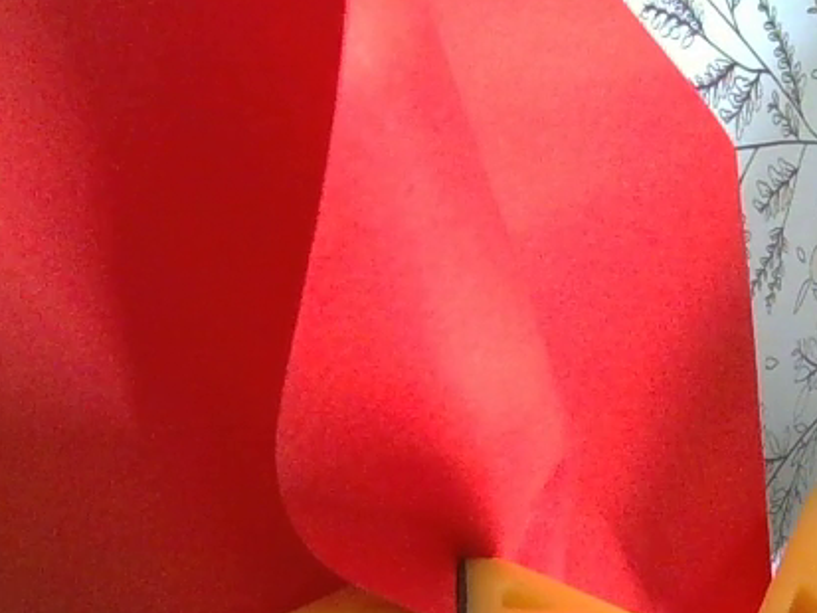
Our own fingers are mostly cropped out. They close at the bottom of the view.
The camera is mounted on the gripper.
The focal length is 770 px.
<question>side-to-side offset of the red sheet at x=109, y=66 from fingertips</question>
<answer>Left: 1.2 inches</answer>
